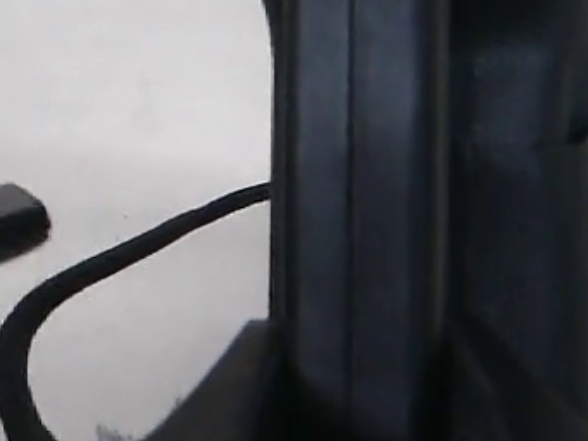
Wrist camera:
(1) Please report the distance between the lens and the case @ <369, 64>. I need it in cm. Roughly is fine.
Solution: about 10 cm
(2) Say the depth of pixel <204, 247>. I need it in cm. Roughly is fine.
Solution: about 36 cm
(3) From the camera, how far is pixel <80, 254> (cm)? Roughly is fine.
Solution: about 38 cm
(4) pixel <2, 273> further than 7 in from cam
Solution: yep
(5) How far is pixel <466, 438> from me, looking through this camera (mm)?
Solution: about 97 mm
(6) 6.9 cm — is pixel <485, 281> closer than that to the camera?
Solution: nope
